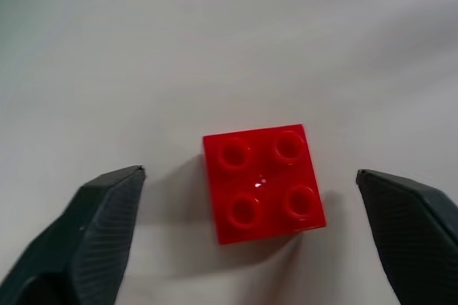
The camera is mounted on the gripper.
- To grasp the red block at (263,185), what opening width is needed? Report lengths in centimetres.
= 3
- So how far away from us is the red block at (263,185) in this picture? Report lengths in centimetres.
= 9
